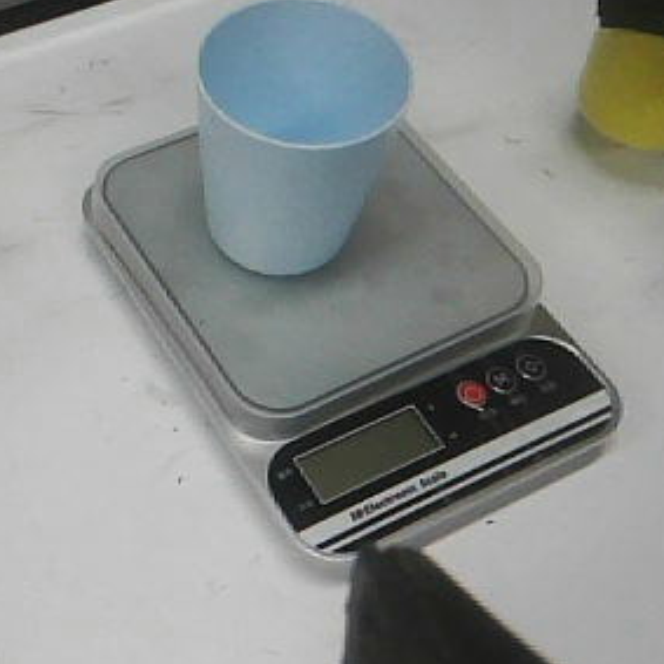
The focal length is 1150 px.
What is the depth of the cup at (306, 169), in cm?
41.7
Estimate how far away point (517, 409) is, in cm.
43.6
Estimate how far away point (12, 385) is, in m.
0.457
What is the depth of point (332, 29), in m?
0.416
